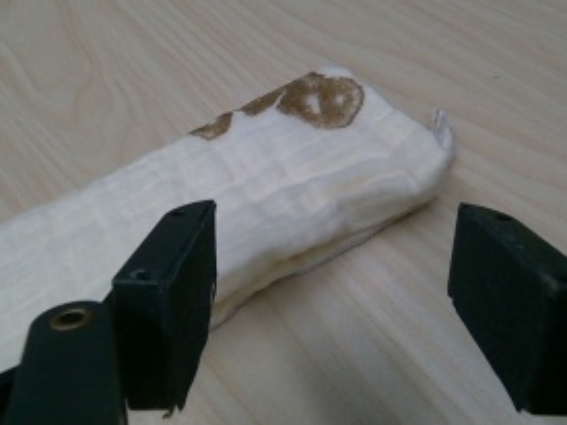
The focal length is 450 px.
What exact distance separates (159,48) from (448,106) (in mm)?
138

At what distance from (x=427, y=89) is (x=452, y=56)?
0.026m

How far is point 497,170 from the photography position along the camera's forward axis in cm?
16.5

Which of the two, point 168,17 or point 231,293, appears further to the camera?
point 168,17

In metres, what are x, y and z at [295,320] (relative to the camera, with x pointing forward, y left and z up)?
(0.138, -0.004, -0.033)

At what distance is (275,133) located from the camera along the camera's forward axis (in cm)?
17.2

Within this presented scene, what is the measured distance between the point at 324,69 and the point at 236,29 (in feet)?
0.182

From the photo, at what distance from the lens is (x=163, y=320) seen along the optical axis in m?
0.068

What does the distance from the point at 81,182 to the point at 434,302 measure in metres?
0.136

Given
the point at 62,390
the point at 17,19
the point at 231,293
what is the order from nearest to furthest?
the point at 62,390, the point at 231,293, the point at 17,19

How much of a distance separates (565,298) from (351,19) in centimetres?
19.1

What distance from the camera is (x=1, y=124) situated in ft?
0.641

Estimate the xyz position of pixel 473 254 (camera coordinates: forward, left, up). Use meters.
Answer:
(0.089, -0.038, -0.008)

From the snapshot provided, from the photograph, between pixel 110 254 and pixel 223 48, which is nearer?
pixel 110 254

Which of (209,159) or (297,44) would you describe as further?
(297,44)

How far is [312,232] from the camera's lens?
0.150 m

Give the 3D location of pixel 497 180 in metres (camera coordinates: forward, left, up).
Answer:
(0.163, -0.079, 0.012)

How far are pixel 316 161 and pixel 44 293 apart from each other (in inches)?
3.93

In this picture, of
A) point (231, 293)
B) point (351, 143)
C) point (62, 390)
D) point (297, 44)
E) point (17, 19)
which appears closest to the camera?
point (62, 390)

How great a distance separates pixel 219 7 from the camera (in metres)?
0.234

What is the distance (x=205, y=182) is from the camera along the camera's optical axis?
0.166 metres

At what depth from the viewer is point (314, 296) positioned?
14.3 centimetres

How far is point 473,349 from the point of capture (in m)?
0.131
